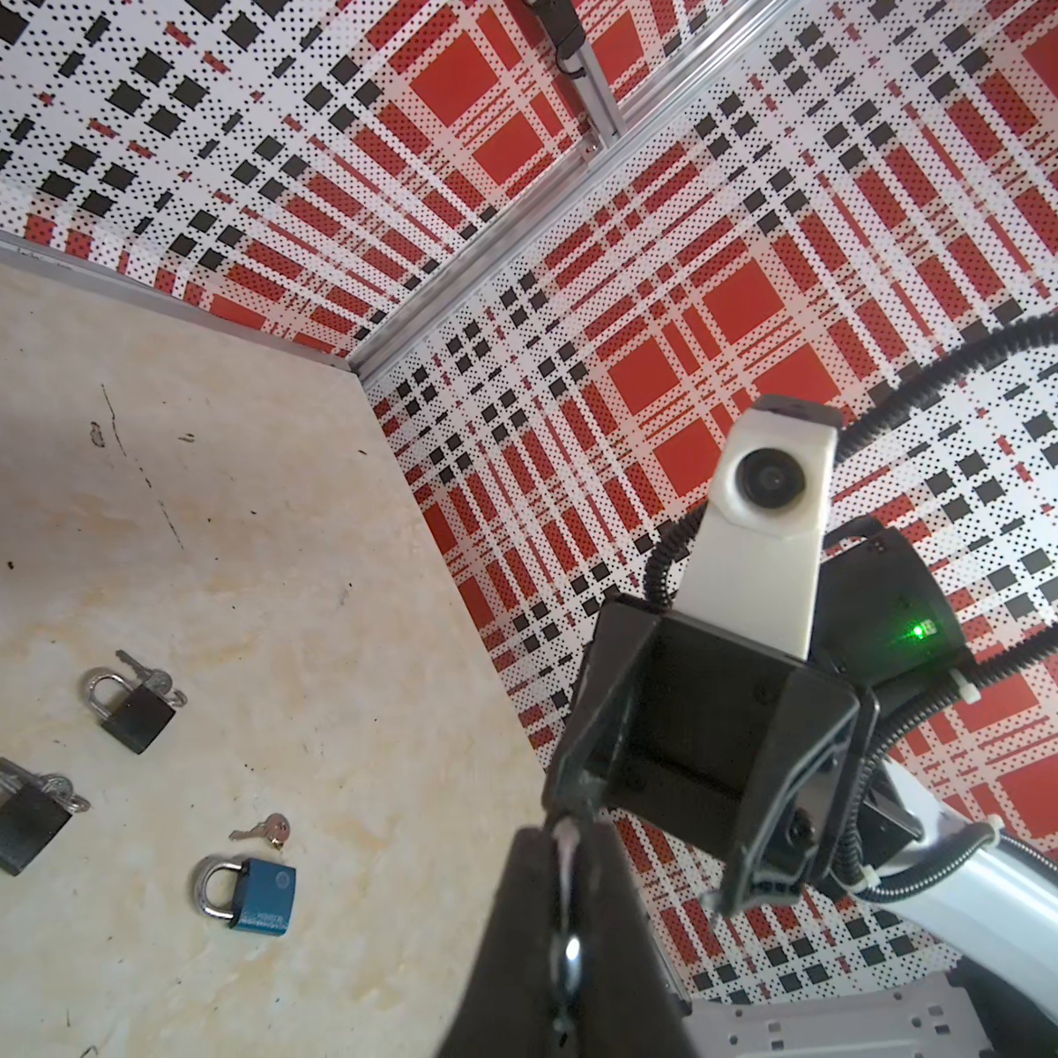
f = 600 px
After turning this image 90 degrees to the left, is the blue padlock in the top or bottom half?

Bottom

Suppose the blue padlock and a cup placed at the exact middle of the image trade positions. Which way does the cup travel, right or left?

Left

